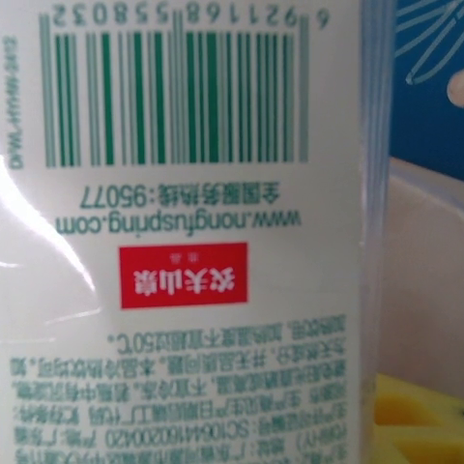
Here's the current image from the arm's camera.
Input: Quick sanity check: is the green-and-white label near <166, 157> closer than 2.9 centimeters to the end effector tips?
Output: no
